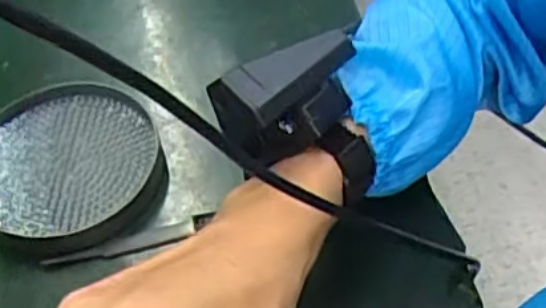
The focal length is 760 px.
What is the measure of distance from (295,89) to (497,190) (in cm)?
102.7

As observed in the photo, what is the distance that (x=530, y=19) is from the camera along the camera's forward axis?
378mm

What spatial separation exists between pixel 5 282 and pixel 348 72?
0.733 feet

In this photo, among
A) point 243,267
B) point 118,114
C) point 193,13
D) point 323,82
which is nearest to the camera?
point 243,267

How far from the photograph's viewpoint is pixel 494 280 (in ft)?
4.058

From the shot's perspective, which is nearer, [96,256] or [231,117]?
[231,117]

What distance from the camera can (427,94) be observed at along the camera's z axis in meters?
0.360

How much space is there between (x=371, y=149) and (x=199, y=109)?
7.17 inches

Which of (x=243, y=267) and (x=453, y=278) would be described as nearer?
(x=243, y=267)

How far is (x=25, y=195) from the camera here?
0.452m

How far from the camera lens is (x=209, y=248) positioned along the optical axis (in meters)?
0.310

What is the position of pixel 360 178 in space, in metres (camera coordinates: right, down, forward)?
(0.041, 0.012, 0.354)

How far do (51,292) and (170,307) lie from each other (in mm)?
170

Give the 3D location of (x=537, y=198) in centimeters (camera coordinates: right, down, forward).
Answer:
(46.1, 7.8, 130.0)

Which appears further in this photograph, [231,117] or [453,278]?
[453,278]

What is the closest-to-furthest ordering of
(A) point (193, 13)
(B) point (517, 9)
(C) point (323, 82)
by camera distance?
(C) point (323, 82) → (B) point (517, 9) → (A) point (193, 13)

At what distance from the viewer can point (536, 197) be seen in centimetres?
129.8

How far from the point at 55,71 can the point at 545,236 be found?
1012 mm

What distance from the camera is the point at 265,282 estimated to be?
304mm

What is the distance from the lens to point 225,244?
1.027 ft

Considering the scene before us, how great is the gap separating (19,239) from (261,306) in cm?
18.6

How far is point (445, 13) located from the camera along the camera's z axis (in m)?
0.387

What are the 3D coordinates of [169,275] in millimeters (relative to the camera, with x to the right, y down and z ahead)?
(-40, 47, 295)
